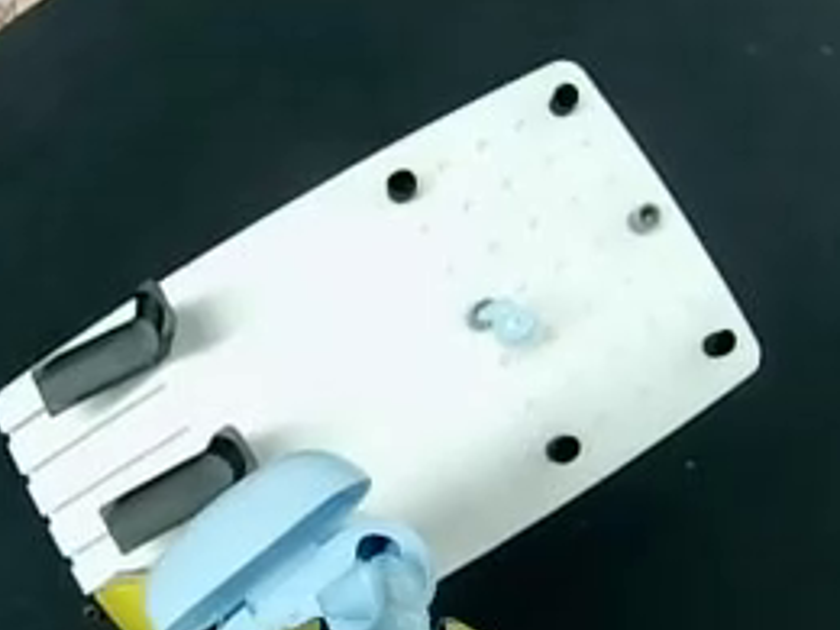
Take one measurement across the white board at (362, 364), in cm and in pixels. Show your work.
True size ≈ 16.0 cm
Opposite edges: (272, 213), (477, 557)
Apparent size = sqrt((477 - 272)^2 + (557 - 213)^2) = 400 px
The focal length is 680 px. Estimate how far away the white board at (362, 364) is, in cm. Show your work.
Distance = focal length * true size / apparent size = 680 * 16.0 / 400 = 27.2 cm
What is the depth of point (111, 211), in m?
0.280
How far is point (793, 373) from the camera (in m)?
0.268
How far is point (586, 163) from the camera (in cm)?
26.9
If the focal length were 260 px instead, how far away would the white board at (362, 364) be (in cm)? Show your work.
Distance = focal length * true size / apparent size = 260 * 16.0 / 400 = 10.4 cm
